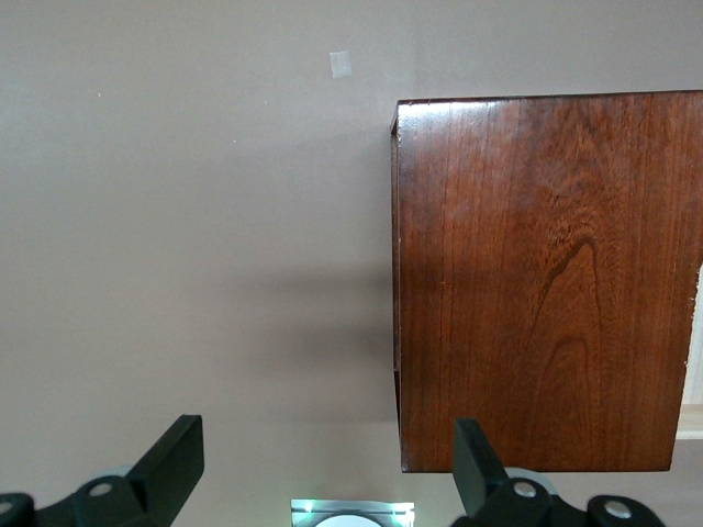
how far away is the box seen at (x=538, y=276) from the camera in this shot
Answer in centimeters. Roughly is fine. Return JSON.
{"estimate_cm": 36}
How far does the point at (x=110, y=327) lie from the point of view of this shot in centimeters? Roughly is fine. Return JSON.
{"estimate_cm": 62}
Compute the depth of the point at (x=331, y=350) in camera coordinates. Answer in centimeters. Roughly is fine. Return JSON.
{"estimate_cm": 61}
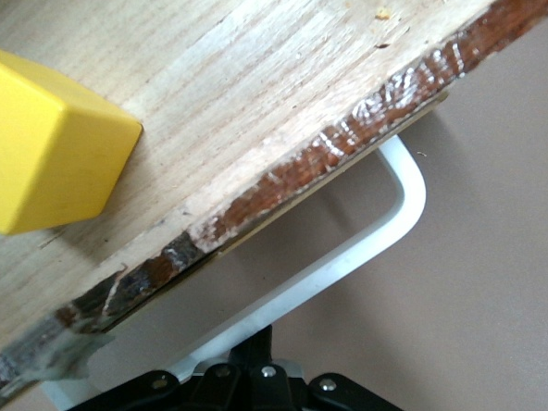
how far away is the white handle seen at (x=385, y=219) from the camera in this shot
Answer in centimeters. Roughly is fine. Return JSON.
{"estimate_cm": 12}
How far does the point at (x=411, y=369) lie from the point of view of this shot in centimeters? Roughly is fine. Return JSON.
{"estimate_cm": 26}
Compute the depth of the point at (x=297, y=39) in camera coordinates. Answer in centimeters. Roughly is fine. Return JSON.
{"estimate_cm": 15}
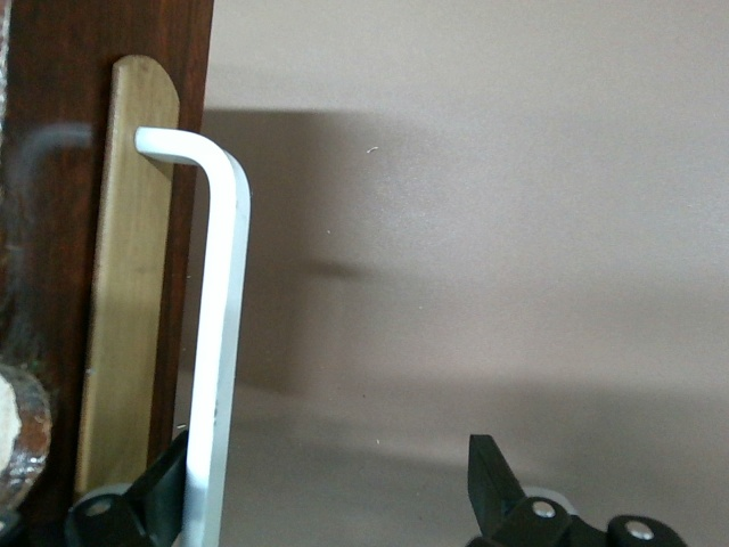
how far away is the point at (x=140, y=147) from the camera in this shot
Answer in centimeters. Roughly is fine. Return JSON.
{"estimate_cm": 13}
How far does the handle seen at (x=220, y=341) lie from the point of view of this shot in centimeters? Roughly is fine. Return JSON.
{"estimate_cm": 12}
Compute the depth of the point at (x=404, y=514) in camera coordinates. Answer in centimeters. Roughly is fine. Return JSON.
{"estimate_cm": 26}
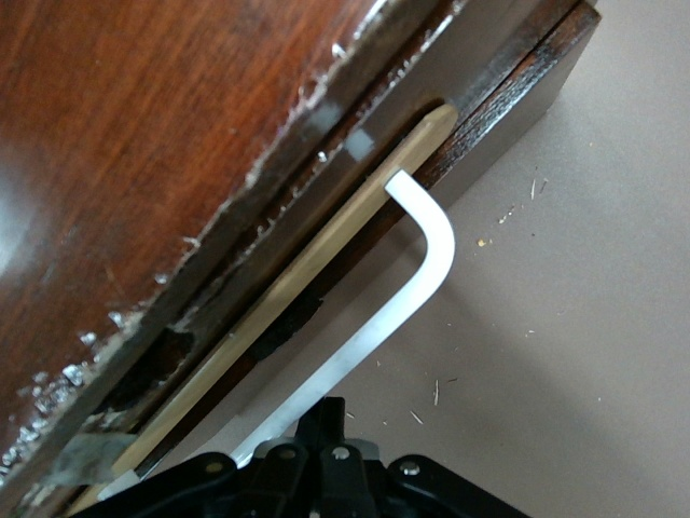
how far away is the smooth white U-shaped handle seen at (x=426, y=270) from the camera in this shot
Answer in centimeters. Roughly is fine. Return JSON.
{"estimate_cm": 11}
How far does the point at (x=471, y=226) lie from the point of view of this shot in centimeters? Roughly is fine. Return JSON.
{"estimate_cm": 26}
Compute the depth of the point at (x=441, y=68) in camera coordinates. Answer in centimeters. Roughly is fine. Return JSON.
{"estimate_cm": 9}
